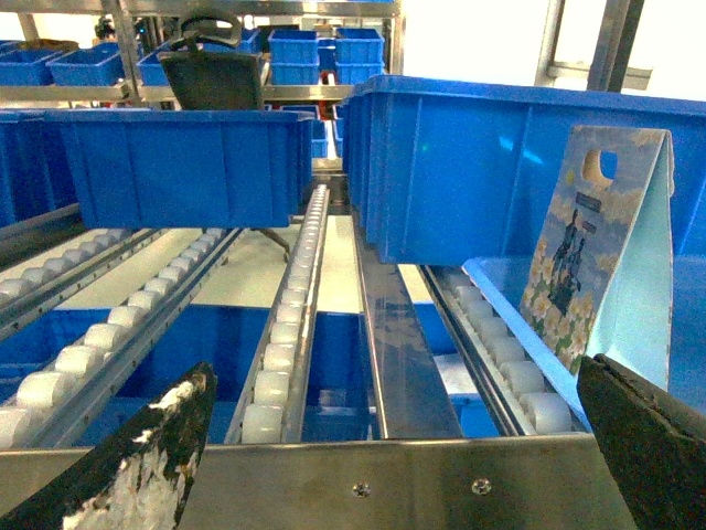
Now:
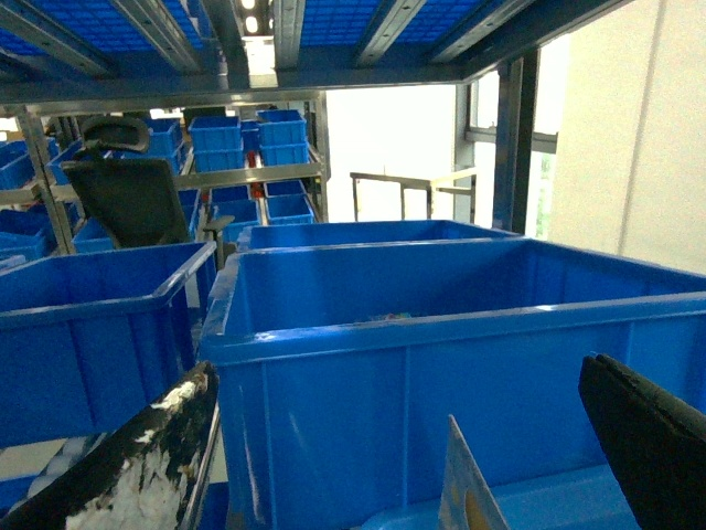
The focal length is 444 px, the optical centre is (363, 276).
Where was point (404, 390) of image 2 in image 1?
[519, 146]
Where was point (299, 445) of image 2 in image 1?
[433, 177]
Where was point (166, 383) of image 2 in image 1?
[287, 194]
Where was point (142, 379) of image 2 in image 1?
[271, 185]
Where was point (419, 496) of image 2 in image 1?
[514, 247]
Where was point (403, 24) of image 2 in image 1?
out of view
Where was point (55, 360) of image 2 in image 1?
[207, 157]
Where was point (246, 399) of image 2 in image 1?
[402, 126]
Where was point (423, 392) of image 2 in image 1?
[532, 152]
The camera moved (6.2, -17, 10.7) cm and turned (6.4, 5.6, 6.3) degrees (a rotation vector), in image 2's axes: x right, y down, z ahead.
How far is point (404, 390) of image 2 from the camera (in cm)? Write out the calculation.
Same point in image 1: (519, 146)
Lens distortion: small
With the camera's turn undone = (519, 146) rotated by (-6.4, -5.6, -6.3) degrees = (457, 188)
Parallax in y = 188 - 390 = -202 px
Pixels from centre = 188 - 276 = -88 px
Depth = (focal length · move down - pixels from centre · move ahead) / parallax = (444 · (-17) - (-88) · 10.7) / (-202) = (-7548 - (-941.6)) / (-202) = -6606.4 / (-202) = 32.7 cm
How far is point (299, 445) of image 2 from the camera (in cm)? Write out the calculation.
Same point in image 1: (433, 177)
Lens distortion: small
With the camera's turn undone = (433, 177) rotated by (-6.4, -5.6, -6.3) degrees = (380, 224)
Parallax in y = 224 - 445 = -221 px
Pixels from centre = 224 - 276 = -52 px
Depth = (focal length · move down - pixels from centre · move ahead) / parallax = (444 · (-17) - (-52) · 10.7) / (-221) = (-7548 - (-556.4)) / (-221) = -6991.6 / (-221) = 31.6 cm
